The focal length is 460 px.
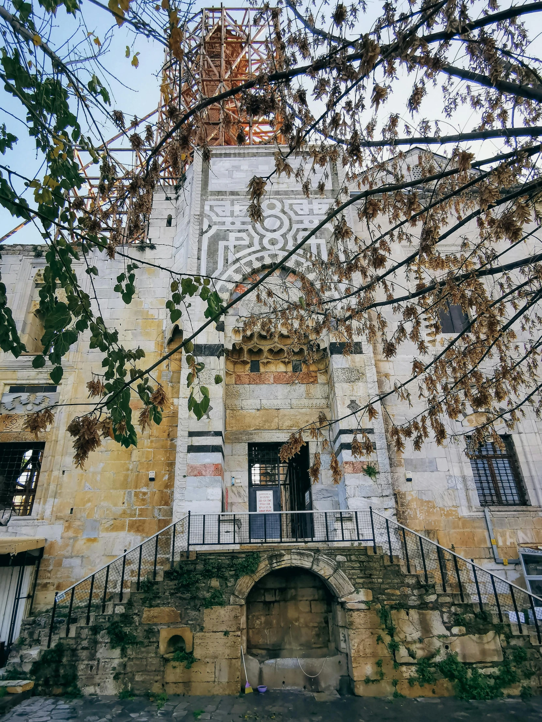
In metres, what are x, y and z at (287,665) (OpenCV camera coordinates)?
(0.31, 5.78, 8.74)

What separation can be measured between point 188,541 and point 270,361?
498cm

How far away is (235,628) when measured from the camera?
779cm

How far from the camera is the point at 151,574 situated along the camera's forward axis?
28.6 ft

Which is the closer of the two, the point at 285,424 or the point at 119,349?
the point at 119,349

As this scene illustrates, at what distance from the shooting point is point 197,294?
466 inches

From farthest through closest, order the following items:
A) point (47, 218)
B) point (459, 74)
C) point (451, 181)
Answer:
1. point (451, 181)
2. point (459, 74)
3. point (47, 218)

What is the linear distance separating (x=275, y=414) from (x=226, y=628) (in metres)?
5.07

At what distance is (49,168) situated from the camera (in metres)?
4.56

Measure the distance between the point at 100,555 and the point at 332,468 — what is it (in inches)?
268

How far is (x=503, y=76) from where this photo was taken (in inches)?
189

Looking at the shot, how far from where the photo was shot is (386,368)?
1195 cm

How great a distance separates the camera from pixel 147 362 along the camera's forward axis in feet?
39.4

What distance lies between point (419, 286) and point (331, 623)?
684 centimetres

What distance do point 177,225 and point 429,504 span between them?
1014 cm

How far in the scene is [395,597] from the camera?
8062 mm

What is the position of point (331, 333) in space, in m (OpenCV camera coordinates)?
(0.95, -0.44, 7.24)

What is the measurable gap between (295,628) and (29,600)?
224 inches

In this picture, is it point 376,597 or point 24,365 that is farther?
point 24,365

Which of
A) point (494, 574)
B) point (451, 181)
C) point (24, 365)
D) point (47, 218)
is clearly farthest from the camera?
point (24, 365)

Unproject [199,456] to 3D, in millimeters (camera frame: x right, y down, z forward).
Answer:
(-1570, 2108, 10148)

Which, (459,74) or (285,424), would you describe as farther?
(285,424)

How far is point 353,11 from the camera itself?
474cm
